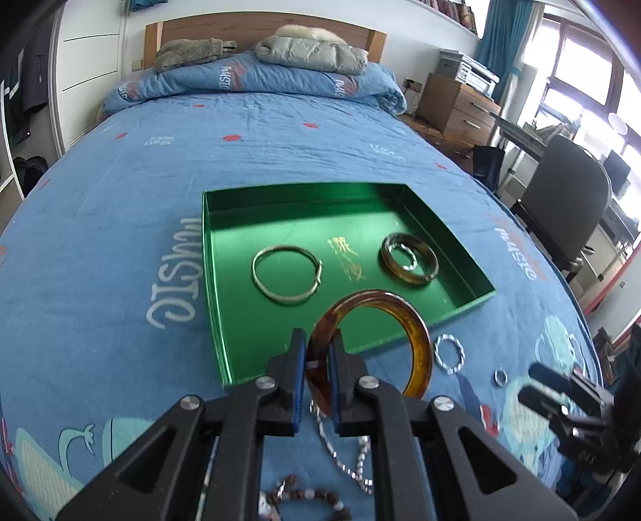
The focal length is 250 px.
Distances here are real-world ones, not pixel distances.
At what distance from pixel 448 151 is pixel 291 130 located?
57.18 inches

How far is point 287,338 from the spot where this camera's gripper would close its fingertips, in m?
0.075

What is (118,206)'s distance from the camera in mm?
266

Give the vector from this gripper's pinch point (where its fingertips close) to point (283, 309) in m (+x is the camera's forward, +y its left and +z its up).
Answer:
(0.084, 0.030, 0.000)

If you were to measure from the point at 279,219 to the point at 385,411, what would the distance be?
0.259 meters

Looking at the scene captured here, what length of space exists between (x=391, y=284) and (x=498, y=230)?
36.8 centimetres

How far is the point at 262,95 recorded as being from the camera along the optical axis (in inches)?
33.30

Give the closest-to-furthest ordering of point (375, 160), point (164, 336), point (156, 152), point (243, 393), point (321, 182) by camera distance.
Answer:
1. point (243, 393)
2. point (164, 336)
3. point (321, 182)
4. point (156, 152)
5. point (375, 160)

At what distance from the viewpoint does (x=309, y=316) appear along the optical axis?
0.705 ft

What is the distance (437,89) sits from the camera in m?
1.279

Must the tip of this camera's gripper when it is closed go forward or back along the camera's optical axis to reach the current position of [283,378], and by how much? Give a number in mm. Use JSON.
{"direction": "back", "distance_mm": 50}

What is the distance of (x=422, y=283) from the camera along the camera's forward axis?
260 millimetres

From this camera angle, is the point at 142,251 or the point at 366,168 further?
the point at 366,168

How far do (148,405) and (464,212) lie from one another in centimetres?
56.8

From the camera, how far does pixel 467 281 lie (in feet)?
0.907

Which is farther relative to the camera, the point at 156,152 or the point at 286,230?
the point at 156,152

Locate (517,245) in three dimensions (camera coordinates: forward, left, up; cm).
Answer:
(40.5, -43.8, 5.4)

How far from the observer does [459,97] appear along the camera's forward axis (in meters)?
1.130

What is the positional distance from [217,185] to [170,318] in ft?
0.713

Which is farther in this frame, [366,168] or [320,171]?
[366,168]

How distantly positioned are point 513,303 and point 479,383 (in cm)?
16.7

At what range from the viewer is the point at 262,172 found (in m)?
0.366

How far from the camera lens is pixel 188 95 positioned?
0.784 metres

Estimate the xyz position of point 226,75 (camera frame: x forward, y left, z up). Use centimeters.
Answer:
(78.4, 40.4, 86.8)

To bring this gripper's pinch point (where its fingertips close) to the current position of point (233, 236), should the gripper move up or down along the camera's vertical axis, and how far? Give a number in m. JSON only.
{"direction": "up", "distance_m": 0.072}

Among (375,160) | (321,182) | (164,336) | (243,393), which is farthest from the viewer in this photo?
(375,160)

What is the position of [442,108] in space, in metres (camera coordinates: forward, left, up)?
(1.293, -0.888, 1.144)
